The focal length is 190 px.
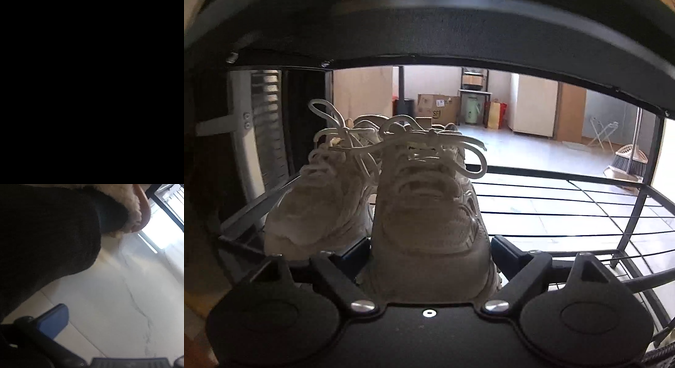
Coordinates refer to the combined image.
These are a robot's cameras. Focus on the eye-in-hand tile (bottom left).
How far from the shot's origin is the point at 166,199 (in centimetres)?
60.4

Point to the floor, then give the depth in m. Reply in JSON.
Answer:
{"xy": [118, 296], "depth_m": 0.325}

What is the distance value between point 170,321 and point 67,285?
0.211 metres

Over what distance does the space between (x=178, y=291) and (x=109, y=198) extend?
256 mm

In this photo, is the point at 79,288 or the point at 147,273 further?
the point at 147,273

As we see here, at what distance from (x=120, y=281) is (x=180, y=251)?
24.3 centimetres

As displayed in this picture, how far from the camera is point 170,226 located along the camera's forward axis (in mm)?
520

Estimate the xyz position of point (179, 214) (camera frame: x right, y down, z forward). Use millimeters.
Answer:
(303, -217, 595)

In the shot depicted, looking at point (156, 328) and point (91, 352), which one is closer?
point (91, 352)

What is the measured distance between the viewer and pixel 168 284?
15.52 inches

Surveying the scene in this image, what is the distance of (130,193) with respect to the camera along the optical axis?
30.2cm

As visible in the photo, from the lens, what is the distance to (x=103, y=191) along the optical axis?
282 millimetres

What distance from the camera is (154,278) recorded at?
384mm

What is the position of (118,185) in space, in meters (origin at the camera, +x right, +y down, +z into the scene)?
(0.039, -0.147, 0.285)

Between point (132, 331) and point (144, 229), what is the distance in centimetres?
26.3

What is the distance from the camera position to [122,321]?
305mm

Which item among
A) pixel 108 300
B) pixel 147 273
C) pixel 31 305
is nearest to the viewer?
pixel 31 305

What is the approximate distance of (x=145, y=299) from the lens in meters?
0.348
